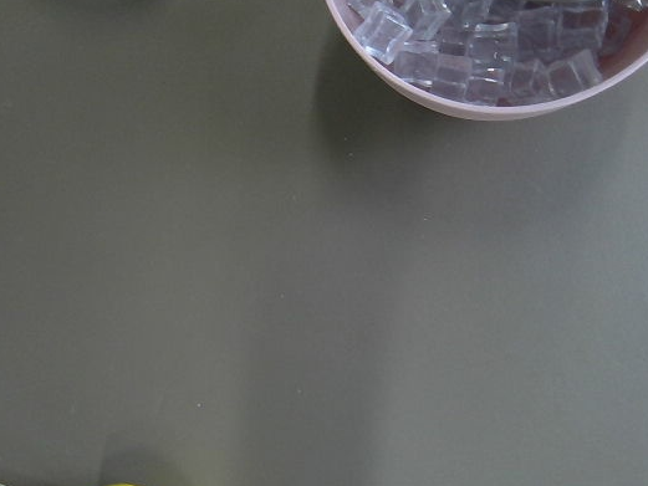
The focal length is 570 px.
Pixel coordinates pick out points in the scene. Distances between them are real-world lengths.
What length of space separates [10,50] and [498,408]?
0.438 meters

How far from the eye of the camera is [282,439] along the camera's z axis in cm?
38.3

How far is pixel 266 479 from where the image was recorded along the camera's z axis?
382 mm

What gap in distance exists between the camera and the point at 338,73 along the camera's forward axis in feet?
1.317

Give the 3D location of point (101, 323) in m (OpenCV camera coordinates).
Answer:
(-0.159, 0.058, 0.409)

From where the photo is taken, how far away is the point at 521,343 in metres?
0.366

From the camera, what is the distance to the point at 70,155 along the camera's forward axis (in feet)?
1.396

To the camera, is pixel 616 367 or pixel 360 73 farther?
pixel 360 73

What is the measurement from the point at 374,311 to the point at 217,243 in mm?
120

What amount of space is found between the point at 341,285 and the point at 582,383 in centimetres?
16.5

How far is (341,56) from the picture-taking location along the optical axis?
403 mm

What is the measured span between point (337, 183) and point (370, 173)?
2.3 cm

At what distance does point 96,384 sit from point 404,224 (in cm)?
24.4

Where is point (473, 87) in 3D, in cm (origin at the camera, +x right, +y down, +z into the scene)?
(8.6, -8.9, 33.2)

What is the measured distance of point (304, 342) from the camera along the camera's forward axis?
38.7 centimetres

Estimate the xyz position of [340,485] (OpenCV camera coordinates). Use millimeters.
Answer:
(11, 160, 374)

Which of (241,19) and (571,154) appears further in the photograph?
(241,19)

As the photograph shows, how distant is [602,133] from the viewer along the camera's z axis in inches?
14.61

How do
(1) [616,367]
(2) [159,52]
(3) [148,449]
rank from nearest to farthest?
1. (1) [616,367]
2. (3) [148,449]
3. (2) [159,52]

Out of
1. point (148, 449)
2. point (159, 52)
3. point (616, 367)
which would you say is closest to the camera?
point (616, 367)

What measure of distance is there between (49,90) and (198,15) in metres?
0.126

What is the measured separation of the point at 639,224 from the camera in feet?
1.188
